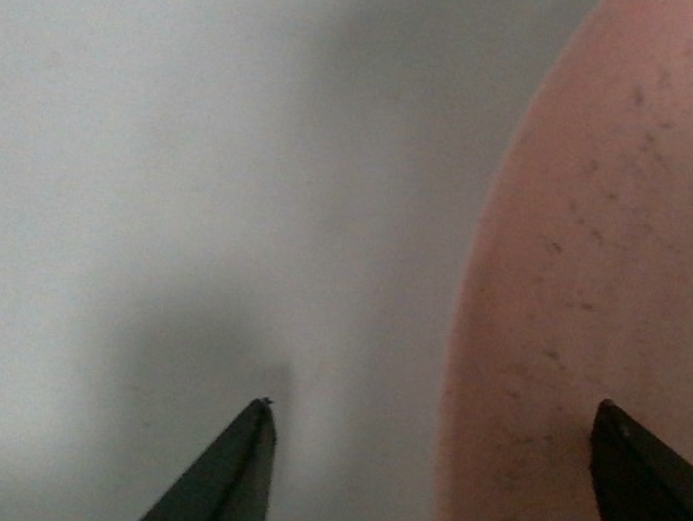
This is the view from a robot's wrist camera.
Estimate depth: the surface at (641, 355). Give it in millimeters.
104 millimeters.

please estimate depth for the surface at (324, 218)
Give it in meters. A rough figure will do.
0.12 meters.

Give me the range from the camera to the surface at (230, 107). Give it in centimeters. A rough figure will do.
12 centimeters.

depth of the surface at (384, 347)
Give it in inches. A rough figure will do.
4 inches.

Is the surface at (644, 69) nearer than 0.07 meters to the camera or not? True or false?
False.

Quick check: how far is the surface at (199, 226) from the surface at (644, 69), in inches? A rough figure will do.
3 inches.

